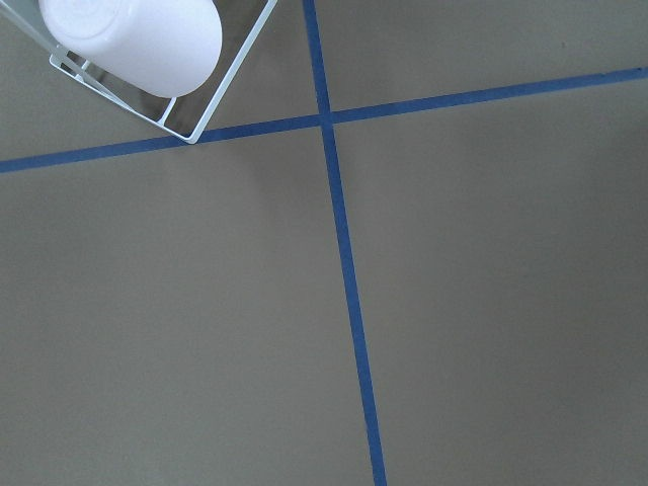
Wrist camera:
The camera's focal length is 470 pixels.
<question>What's the camera's distance to the spot at pixel [90, 316]? [mm] Reply in plain English.</question>
<answer>I'd say 382mm.</answer>
<question>How far into the scene is the spot at pixel [108, 101], counting from the camera? [mm] Reply in plain English.</question>
<answer>That's 388mm.</answer>
<question>i need the depth for the spot at pixel [322, 171]
[mm] Reply in plain English.</question>
<answer>That's 387mm.</answer>
<question>The spot at pixel [95, 342] is how far from the camera? [mm] Reply in plain English.</question>
<answer>Close to 381mm.</answer>
<question>Is the spot at pixel [5, 74] more than 200mm from where the picture was taken? Reply YES or NO.</question>
<answer>YES</answer>
